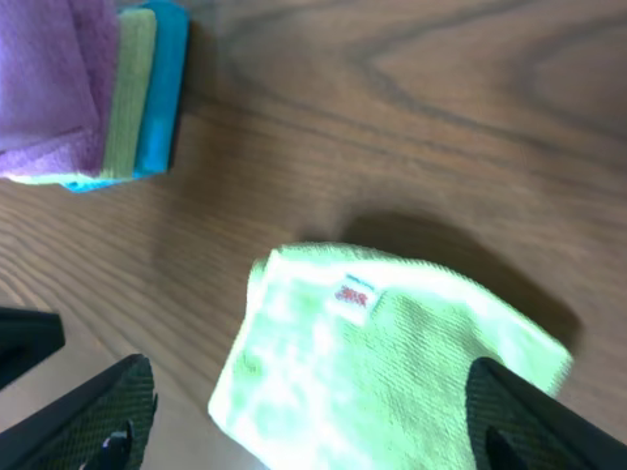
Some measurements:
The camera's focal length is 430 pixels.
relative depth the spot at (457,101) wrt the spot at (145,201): -98 mm.
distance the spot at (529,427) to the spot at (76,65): 288 mm.
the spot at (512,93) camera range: 217 mm.
